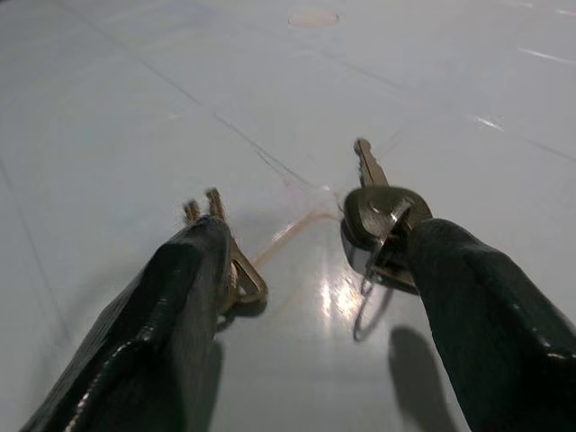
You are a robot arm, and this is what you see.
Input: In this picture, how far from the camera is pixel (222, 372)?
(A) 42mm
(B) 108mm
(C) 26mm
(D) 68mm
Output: (B) 108mm
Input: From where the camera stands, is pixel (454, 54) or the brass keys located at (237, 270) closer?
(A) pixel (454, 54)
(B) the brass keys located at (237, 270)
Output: (B) the brass keys located at (237, 270)
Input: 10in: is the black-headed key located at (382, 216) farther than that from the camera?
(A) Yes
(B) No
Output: (B) No
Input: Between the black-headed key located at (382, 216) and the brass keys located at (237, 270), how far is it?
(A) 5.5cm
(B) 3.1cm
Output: (A) 5.5cm
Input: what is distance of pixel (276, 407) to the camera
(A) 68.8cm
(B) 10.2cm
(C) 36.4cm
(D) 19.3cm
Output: (B) 10.2cm
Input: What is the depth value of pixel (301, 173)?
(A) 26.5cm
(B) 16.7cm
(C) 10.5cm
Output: (B) 16.7cm
